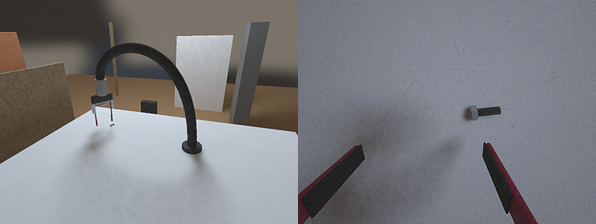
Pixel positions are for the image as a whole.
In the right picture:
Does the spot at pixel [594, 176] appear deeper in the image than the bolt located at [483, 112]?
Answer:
Yes
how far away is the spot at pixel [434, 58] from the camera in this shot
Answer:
11.4 centimeters
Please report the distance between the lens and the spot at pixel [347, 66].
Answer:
11.7 centimeters
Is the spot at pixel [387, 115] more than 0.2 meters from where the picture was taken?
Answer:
No
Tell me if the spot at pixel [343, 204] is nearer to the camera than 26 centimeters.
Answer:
Yes
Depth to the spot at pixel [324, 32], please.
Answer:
10.9 centimeters
